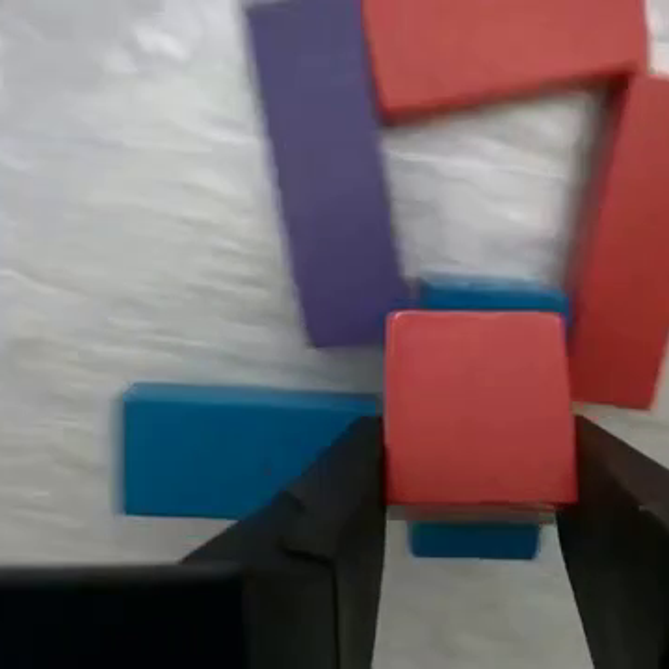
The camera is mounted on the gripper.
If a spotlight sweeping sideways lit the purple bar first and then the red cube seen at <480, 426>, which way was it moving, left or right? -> right
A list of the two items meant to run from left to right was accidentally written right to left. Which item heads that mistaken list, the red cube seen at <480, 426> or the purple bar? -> the red cube
